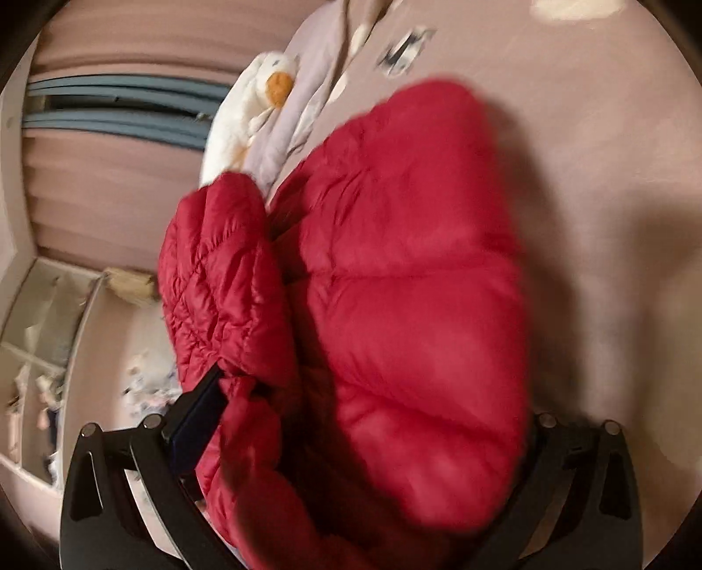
[request] Which of these two is further from the camera: pixel (162, 187), pixel (164, 119)?
(A) pixel (164, 119)
(B) pixel (162, 187)
[reply] B
[request] Which of these two is further from the camera: pixel (266, 131), pixel (154, 375)?
(A) pixel (154, 375)
(B) pixel (266, 131)
[reply] A
[request] Which of these two is further from the camera: pixel (221, 111), pixel (565, 269)?
(A) pixel (221, 111)
(B) pixel (565, 269)
[reply] A
[request] How far off is pixel (266, 131) from pixel (565, 269)?
(A) 67.7 centimeters
(B) 30.9 centimeters
(C) 14.1 centimeters
(D) 148.2 centimeters
[reply] A
[request] What distance separates pixel (324, 120) from the camera?
(A) 35.7 centimeters
(B) 104.9 centimeters
(C) 179.8 centimeters
(D) 61.2 centimeters
[reply] A
